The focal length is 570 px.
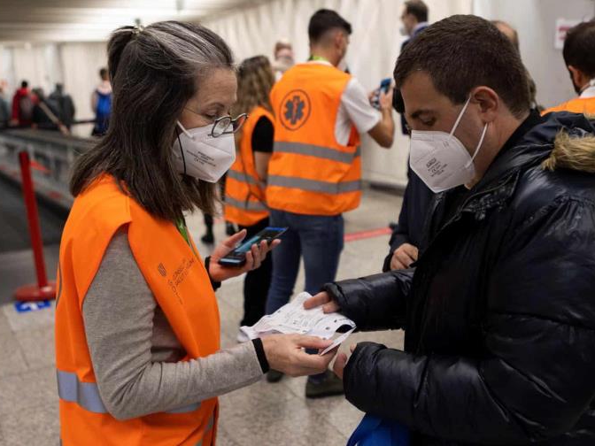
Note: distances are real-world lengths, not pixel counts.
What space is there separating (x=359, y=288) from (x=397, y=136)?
648 centimetres

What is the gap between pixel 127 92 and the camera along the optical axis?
1180 millimetres

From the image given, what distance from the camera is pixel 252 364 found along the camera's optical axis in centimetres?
120

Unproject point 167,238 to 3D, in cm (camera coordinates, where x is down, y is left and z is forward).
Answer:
(3, 27, 116)

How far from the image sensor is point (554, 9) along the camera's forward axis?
232 inches

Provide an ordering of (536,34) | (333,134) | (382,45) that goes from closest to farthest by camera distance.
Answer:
(333,134) → (536,34) → (382,45)

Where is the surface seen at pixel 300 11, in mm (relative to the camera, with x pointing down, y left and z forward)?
(-3573, -52, 9562)

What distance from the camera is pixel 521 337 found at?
2.92ft

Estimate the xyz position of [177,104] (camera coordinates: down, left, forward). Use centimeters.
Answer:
(-25, 25, 119)

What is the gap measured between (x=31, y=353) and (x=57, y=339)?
2544 millimetres

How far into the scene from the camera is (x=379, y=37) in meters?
7.75

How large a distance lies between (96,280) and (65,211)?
732cm

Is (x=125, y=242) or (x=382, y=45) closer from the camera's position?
(x=125, y=242)

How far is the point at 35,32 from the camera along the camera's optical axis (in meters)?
14.5

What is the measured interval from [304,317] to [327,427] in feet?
4.77

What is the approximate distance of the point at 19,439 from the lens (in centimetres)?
261

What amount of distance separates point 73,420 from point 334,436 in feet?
5.28

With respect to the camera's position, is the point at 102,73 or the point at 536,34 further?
the point at 102,73

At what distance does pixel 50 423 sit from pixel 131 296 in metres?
2.04

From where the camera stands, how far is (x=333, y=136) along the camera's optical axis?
115 inches

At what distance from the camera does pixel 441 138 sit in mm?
1142

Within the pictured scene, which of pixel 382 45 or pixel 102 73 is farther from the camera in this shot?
pixel 102 73

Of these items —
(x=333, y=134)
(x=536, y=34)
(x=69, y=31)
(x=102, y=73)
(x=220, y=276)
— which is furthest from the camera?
(x=69, y=31)
